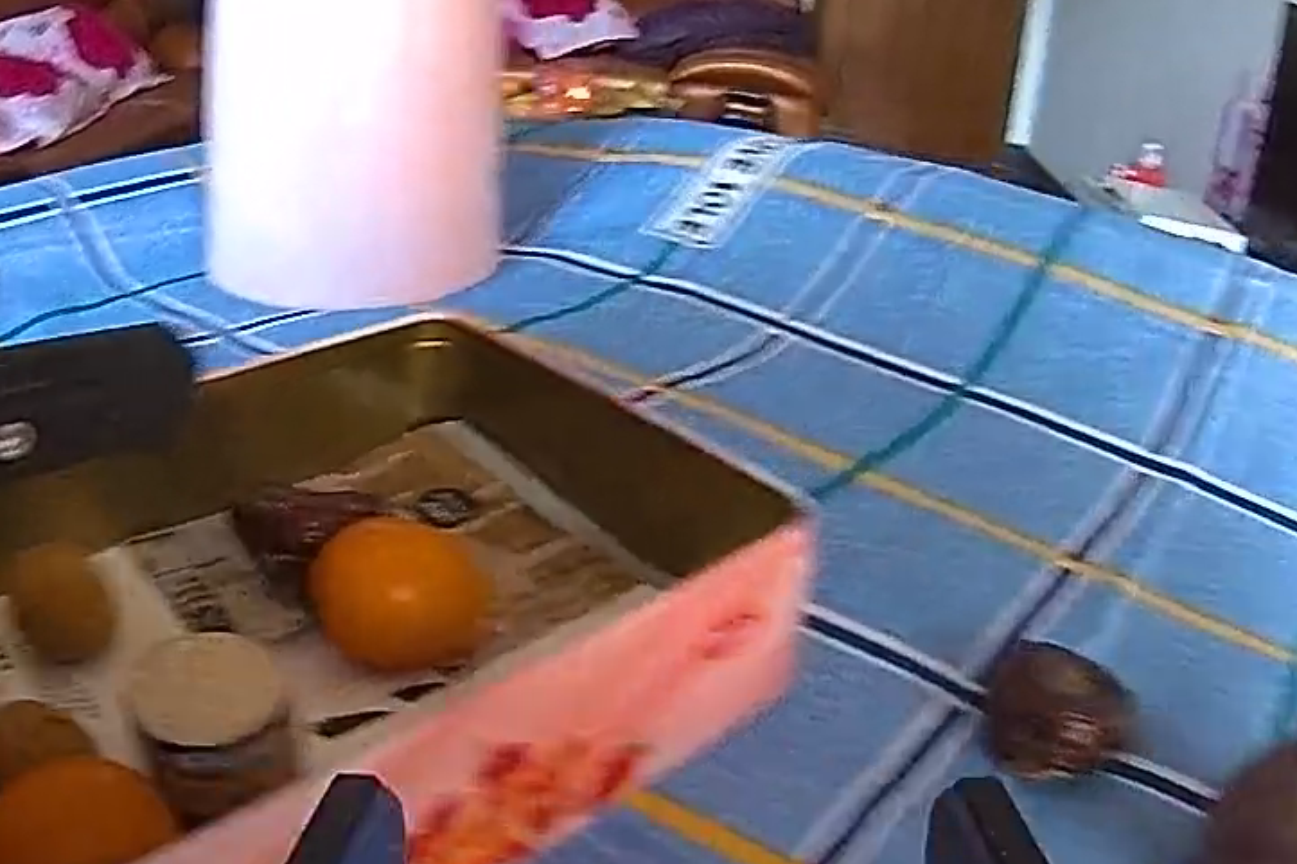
Q1. If this photo were rotated 180 degrees, which side would the orange located at (401, 591) be on, right or left?
A1. Right

Q2. If a laser pointer held at the small dark wrinkled fruit located at (1060, 714) put its dot on the orange located at (401, 591), in which direction across the image was it shining, right or left?
A2. Left

